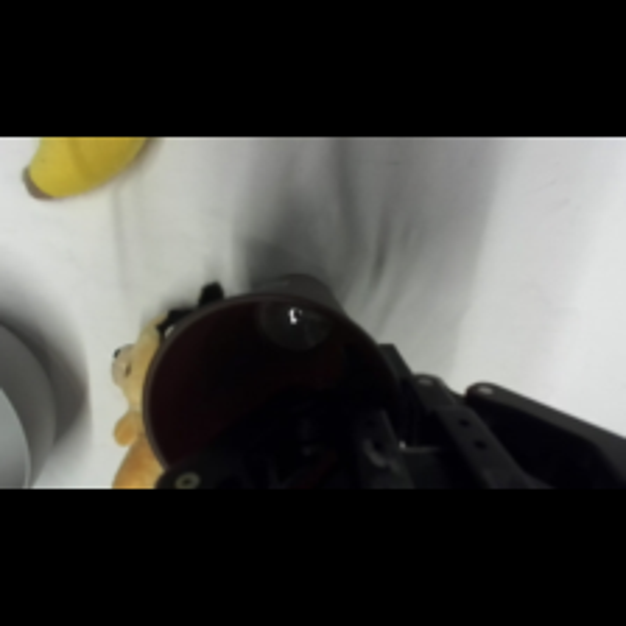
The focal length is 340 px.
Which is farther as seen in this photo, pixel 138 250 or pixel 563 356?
pixel 563 356

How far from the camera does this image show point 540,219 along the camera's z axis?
0.768 feet

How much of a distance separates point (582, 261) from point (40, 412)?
1.252 ft

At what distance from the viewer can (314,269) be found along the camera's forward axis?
0.24m

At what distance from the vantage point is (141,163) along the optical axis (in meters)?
0.21

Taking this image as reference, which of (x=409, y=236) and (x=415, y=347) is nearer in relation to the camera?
(x=409, y=236)

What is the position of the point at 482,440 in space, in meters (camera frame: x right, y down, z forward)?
(0.042, 0.031, 0.084)

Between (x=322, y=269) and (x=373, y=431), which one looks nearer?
(x=373, y=431)

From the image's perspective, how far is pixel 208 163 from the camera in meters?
0.21

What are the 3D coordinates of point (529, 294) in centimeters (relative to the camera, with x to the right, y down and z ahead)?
(15.9, -1.7, 24.9)

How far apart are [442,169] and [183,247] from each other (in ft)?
0.59

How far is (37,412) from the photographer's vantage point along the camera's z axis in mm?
210

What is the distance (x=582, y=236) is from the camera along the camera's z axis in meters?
0.24

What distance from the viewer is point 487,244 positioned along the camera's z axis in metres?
0.24

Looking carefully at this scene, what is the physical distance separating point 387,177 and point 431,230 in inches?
1.87

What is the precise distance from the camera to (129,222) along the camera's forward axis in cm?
22.2

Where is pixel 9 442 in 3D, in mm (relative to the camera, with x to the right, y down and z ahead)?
(-237, 98, 263)

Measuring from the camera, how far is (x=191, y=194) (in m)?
0.22

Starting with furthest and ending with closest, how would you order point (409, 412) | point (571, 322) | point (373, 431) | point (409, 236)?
1. point (571, 322)
2. point (409, 236)
3. point (409, 412)
4. point (373, 431)

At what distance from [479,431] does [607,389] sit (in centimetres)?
27.4

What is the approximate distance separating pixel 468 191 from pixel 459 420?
187 mm

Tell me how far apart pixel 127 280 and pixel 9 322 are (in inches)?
3.57

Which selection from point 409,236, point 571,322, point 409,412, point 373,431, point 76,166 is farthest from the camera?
point 571,322
